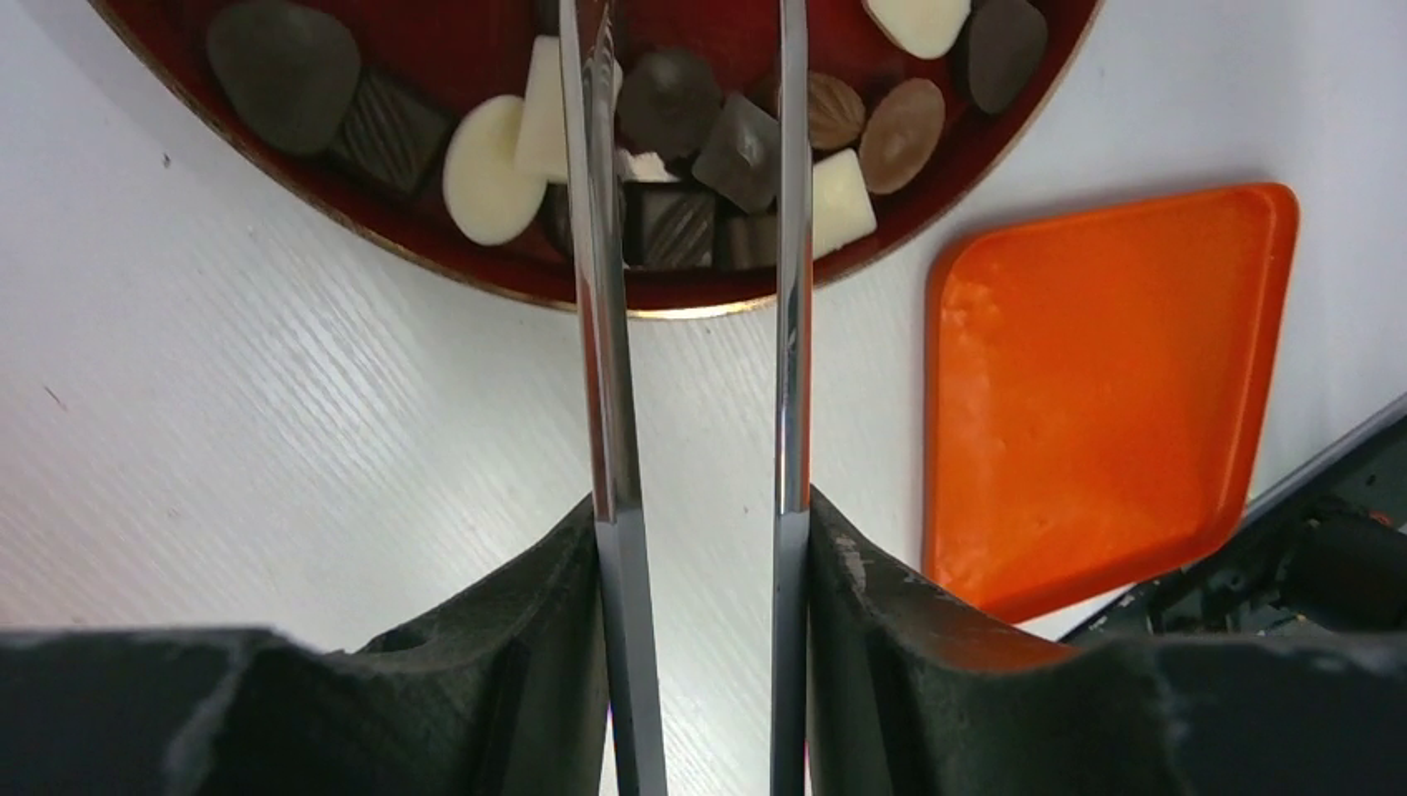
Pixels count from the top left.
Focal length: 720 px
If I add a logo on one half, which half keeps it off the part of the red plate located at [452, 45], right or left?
Right.
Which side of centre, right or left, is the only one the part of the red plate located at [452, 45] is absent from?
Right.
